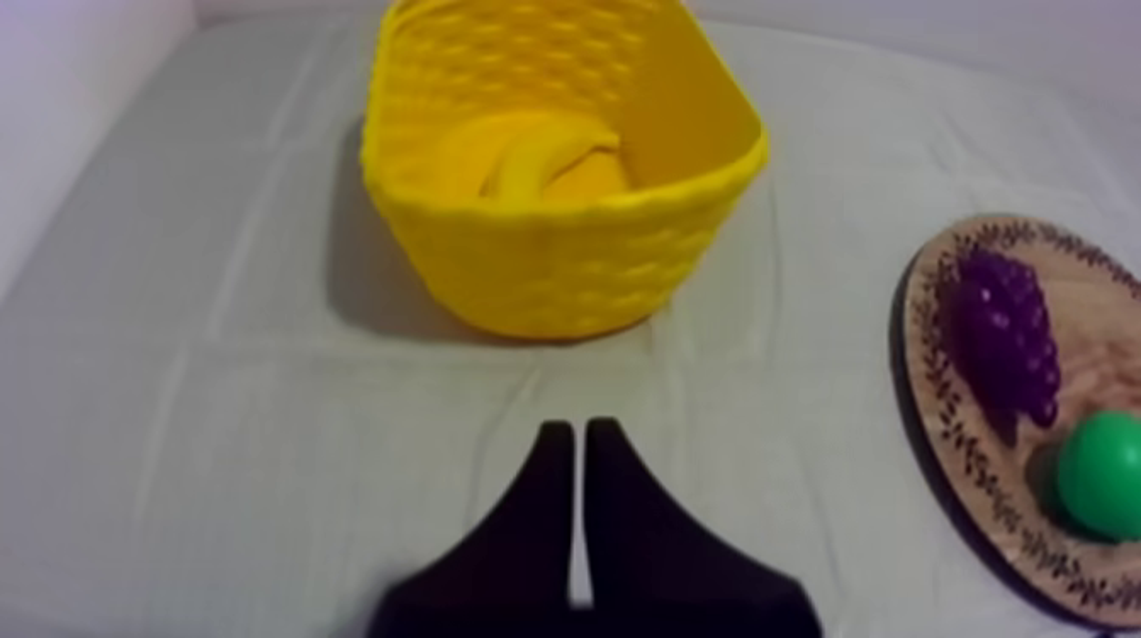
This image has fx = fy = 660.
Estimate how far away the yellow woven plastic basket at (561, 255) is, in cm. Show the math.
Physical size ≈ 17.9 cm
Opposite edges: (364, 170), (761, 170)
Size in pixels = 761 - 364 = 397 px
Distance from the camera = focal length · physical size / size in pixels = 660 · 17.9 / 397 = 29.8 cm
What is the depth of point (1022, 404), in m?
0.32
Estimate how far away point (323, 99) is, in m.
0.50
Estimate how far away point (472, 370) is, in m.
0.35
